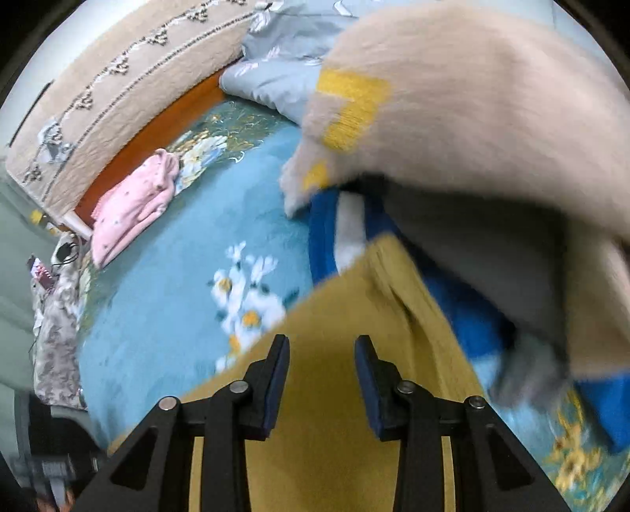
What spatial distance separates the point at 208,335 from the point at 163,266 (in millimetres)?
185

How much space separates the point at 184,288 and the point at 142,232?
0.894 feet

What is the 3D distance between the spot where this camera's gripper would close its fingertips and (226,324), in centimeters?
18.2

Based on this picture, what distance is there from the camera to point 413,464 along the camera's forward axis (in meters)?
0.04

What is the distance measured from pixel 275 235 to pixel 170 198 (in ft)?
1.13

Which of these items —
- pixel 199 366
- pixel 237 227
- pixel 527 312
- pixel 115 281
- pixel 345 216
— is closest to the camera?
pixel 527 312

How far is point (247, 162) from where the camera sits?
16.03 inches

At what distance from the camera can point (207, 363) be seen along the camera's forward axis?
0.26 metres

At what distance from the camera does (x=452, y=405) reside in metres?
0.07

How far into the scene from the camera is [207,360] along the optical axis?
258mm

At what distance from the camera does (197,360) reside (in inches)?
10.33

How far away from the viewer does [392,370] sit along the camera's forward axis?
0.09 m

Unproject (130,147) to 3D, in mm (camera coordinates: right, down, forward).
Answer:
(-665, -454, 572)

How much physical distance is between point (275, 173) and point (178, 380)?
339 mm

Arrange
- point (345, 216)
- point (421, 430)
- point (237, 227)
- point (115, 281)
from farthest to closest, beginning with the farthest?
point (115, 281) > point (237, 227) > point (345, 216) > point (421, 430)

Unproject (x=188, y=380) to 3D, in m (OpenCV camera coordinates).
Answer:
(-0.165, 0.132, 0.254)

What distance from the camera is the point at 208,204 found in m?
0.39

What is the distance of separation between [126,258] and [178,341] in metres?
0.33

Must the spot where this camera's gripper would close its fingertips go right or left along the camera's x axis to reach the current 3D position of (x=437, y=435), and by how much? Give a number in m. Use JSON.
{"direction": "right", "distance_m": 0.033}

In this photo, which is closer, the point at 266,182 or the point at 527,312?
the point at 527,312

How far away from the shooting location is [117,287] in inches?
15.80

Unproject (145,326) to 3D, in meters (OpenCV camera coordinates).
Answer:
(-0.286, 0.083, 0.319)

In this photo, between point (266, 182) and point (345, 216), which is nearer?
point (345, 216)

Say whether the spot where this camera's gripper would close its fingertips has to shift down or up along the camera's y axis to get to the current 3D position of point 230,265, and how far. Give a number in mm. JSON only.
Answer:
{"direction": "up", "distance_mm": 51}

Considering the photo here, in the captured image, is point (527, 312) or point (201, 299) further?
point (201, 299)

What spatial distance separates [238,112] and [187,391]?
0.69 meters

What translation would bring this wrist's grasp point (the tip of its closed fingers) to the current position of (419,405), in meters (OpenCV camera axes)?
(0.031, 0.005, -0.064)
